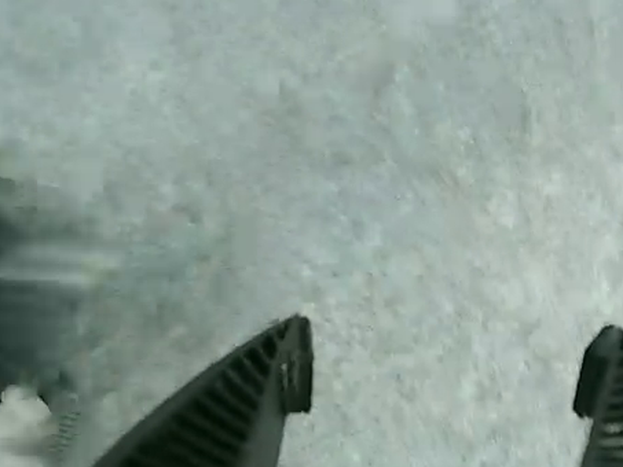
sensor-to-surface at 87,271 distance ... 9.8 inches
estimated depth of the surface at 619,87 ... 9.9 inches
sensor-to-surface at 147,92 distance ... 10.2 inches
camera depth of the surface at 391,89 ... 10.0 inches
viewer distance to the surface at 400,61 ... 10.1 inches
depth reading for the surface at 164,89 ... 10.2 inches
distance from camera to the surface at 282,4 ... 10.2 inches
